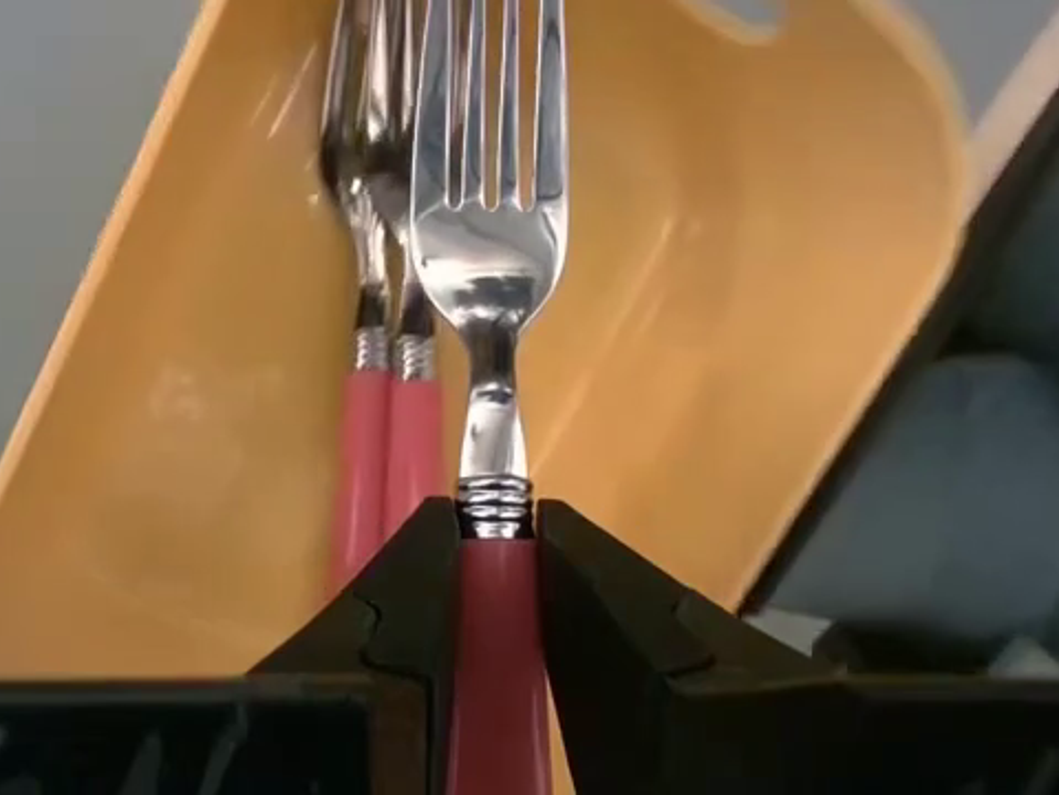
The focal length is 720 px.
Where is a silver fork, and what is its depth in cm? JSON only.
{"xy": [490, 250], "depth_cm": 11.7}
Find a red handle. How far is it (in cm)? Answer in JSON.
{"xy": [499, 751], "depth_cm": 8.5}
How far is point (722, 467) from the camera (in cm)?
16.8
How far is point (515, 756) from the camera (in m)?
0.09
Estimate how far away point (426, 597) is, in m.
0.07
